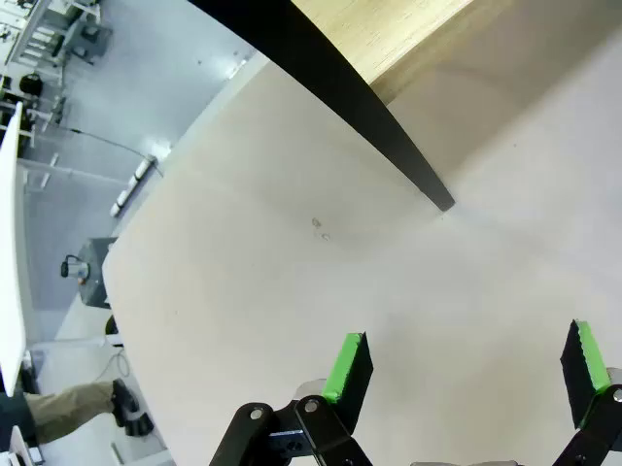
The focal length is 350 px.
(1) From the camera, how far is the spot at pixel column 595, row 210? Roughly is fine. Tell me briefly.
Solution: 20 centimetres or so.
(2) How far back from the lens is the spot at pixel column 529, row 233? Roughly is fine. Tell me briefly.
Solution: Depth: 21 centimetres.
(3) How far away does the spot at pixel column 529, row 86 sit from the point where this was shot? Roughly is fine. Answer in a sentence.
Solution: The spot at pixel column 529, row 86 sits about 22 centimetres away.
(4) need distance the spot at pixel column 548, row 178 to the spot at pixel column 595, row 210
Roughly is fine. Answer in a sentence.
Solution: They're about 5 centimetres apart.
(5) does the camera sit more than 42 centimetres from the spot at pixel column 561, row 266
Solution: Nope.
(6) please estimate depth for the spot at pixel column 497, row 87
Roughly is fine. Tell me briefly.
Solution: 23 centimetres, roughly.
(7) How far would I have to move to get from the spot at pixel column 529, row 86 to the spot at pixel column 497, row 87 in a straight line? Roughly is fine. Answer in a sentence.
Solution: My estimate is 3 centimetres.
